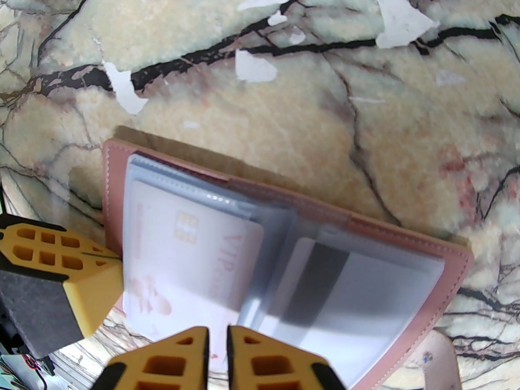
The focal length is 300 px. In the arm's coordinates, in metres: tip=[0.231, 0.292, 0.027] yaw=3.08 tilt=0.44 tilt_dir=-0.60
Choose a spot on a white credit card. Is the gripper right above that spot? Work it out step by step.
White credit card: pixel (190, 255)
Spot straight below the gripper: (241, 291)
Offset right in the image ≈ -0.021 m
Offset up in the image ≈ 0.012 m
Image right, in the arm's axes = (cos(yaw), sin(yaw)) = (cos(3.08), sin(3.08)) = (-0.998, 0.062)
Image up, in the arm's axes = (-sin(yaw), cos(yaw)) = (-0.062, -0.998)
Move = offset right * image right + offset up * image up = -0.021 * (-0.998, 0.062) + 0.012 * (-0.062, -0.998) = (0.020, -0.013) m
Goal = tip + move = (0.231, 0.292) + (0.020, -0.013) = (0.251, 0.279) m
Distance to move = sqrt(0.020^2 + (-0.013)^2) = 0.024 m
Lined up (within 0.02 m)? 0.024 >= 0.02, so no
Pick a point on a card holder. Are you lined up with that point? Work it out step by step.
Card holder: pixel (312, 213)
Spot straight below the gripper: (241, 291)
Offset right in the image ≈ 0.022 m
Offset up in the image ≈ 0.032 m
Image right, in the arm's axes = (cos(yaw), sin(yaw)) = (cos(3.08), sin(3.08)) = (-0.998, 0.062)
Image up, in the arm's axes = (-sin(yaw), cos(yaw)) = (-0.062, -0.998)
Move = offset right * image right + offset up * image up = 0.022 * (-0.998, 0.062) + 0.032 * (-0.062, -0.998) = (-0.024, -0.031) m
Goal = tip + move = (0.231, 0.292) + (-0.024, -0.031) = (0.207, 0.261) m
Distance to move = sqrt((-0.024)^2 + (-0.031)^2) = 0.039 m
Lined up (within 0.02 m)? 0.039 >= 0.02, so no
